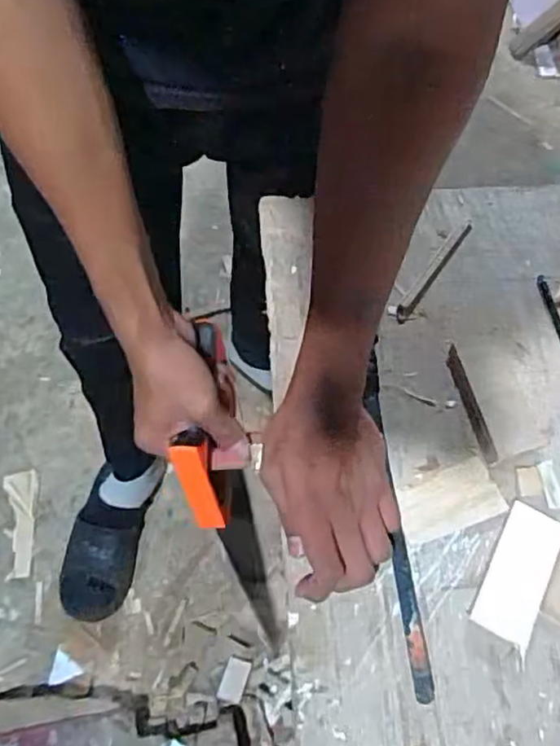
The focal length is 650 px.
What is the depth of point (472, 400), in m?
0.544
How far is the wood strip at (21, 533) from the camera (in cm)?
112.8
